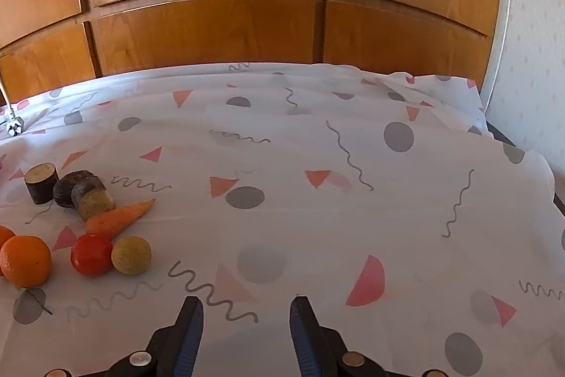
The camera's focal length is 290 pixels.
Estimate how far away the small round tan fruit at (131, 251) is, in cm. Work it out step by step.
True span ≈ 2.4 cm
Opposite edges: (131, 236), (131, 275)
Span in pixels = 275 − 236 = 39 px
Distance from the camera = focal length × true span / span in pixels = 290 × 2.4 / 39 = 17.8 cm
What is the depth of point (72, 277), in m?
0.172
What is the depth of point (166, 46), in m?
0.394
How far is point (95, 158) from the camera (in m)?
0.278
